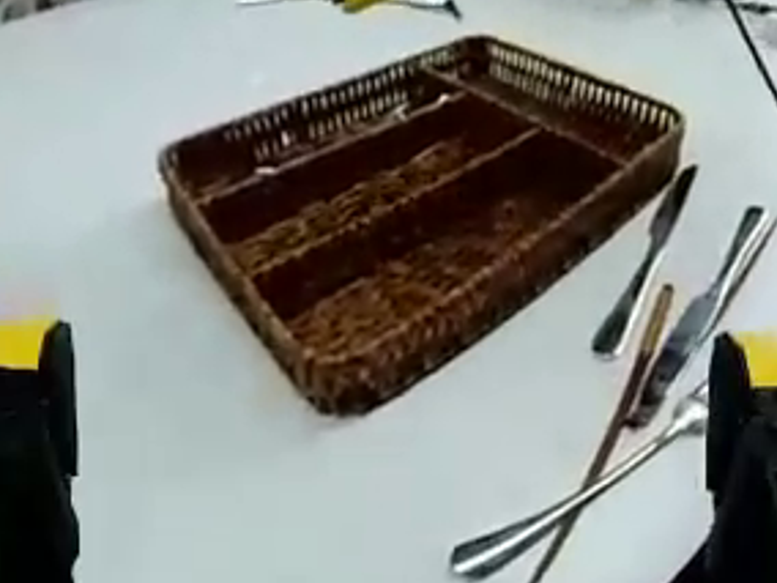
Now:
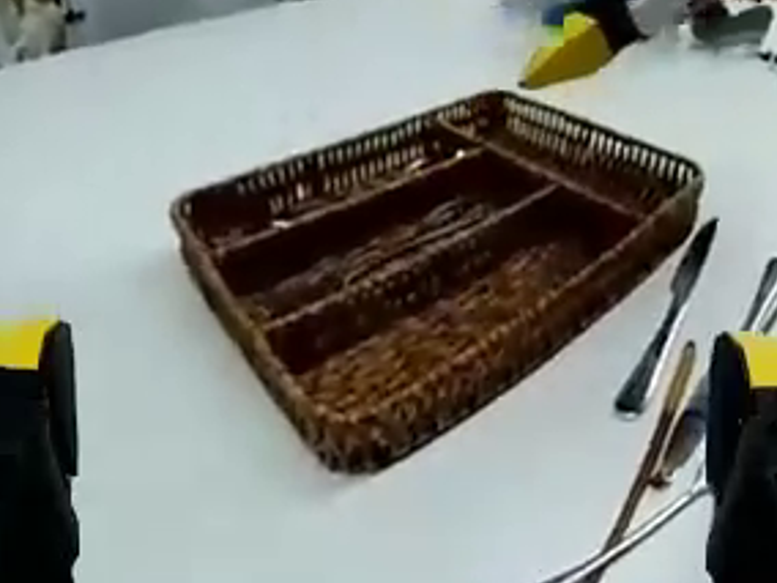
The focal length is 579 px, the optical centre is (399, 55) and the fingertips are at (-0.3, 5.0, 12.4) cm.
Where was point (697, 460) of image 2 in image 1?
[673, 403]
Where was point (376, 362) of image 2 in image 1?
[362, 305]
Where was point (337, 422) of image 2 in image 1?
[326, 364]
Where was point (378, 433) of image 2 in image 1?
[366, 375]
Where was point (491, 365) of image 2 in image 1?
[475, 306]
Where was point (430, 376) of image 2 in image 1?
[417, 317]
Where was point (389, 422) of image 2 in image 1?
[377, 364]
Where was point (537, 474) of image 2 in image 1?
[519, 414]
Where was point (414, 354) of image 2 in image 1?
[400, 296]
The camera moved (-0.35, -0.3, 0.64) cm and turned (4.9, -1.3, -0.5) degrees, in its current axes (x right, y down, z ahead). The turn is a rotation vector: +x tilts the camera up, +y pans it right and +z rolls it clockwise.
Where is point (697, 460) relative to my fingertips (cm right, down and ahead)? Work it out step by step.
Same point in image 1: (673, 403)
Lens distortion: too large to triangulate
Depth by eye ≈ 21.8 cm
Right of the camera ≈ 15.6 cm
Down from the camera ≈ 21.2 cm
Offset = (right, down, depth) − fingertips = (15.6, 21.2, 21.8) − (-0.3, 5.0, 12.4) = (15.9, 16.2, 9.4) cm
Between the fingers? no
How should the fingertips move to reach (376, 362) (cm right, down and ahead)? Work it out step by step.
Same point in image 1: (362, 305)
Lens distortion: too large to triangulate
Depth by eye ≈ 31.4 cm
Right of the camera ≈ -1.4 cm
Down from the camera ≈ 18.5 cm
Offset = (right, down, depth) − fingertips = (-1.4, 18.5, 31.4) − (-0.3, 5.0, 12.4) = (-1.1, 13.5, 19.0) cm
Between the fingers? no
